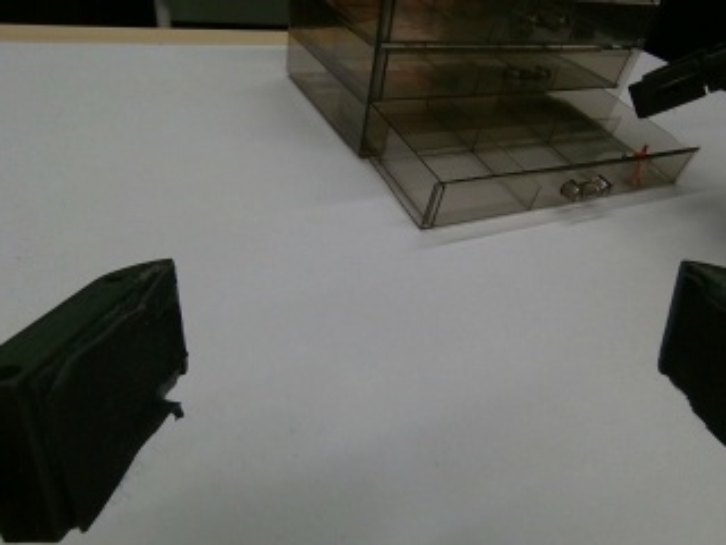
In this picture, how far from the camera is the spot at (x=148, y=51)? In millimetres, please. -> Roughly 383 millimetres.
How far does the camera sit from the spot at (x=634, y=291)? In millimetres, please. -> Somewhere near 256 millimetres.
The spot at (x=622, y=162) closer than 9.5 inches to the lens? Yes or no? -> No.
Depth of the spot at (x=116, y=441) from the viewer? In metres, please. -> 0.073 metres from the camera.
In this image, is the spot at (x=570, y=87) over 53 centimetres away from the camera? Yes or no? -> No.
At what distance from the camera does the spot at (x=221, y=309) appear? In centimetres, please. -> Somewhere near 20.6 centimetres.
